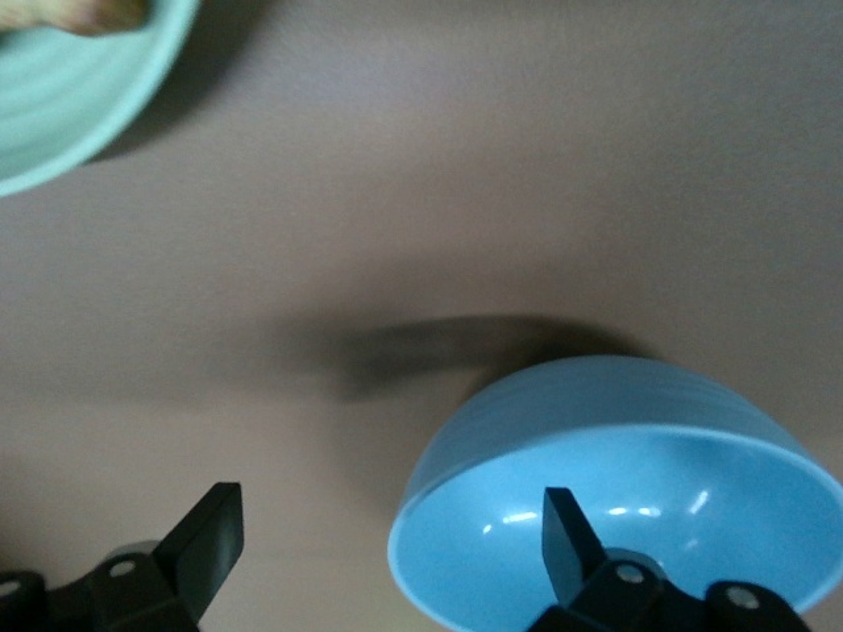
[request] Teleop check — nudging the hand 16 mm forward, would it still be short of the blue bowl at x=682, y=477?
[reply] Yes
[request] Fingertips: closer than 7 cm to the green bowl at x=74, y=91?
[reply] No
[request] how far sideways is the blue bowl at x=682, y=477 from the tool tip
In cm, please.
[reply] Right 10.7 cm
